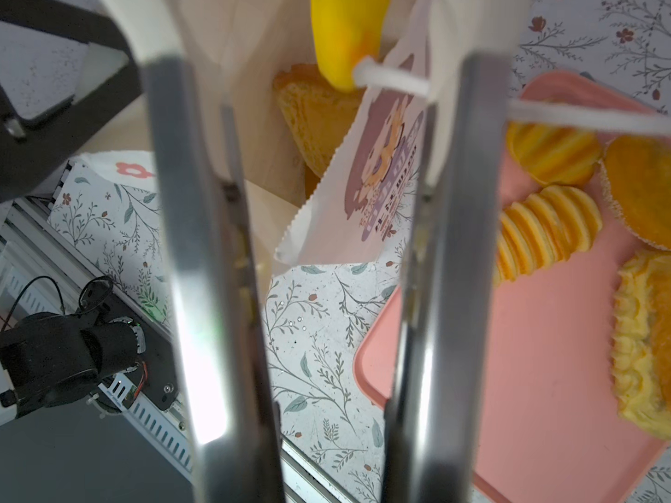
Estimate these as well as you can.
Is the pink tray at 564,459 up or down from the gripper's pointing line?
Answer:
down
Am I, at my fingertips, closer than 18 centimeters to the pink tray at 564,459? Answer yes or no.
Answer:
no
